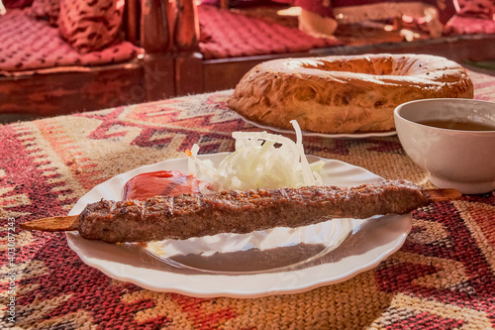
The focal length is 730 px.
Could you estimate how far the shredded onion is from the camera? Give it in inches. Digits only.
20.8
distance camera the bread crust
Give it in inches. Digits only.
26.0
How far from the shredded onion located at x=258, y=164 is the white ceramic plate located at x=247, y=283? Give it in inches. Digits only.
5.9
